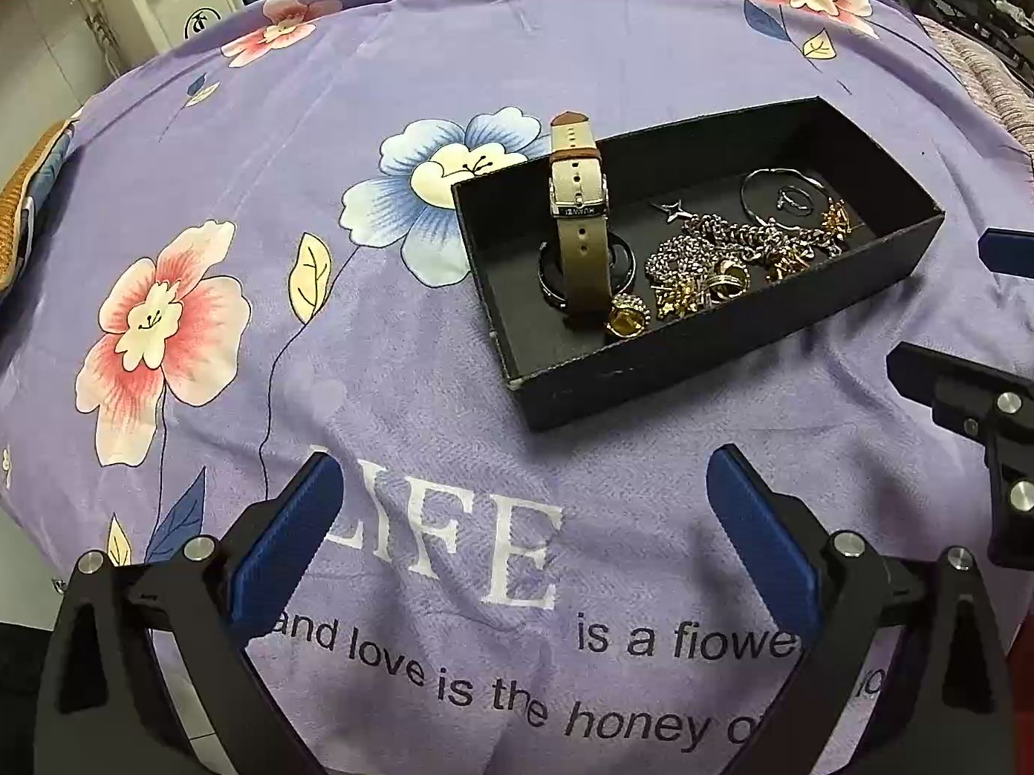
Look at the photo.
(1) Find the true width of the tan-strapped watch @ 577,180.
Solution: 18 millimetres
(2) In this picture, how far from the camera is the box @ 564,371?
Solution: 126 millimetres
(3) Find the depth of the tan-strapped watch @ 577,180.
Solution: 144 millimetres
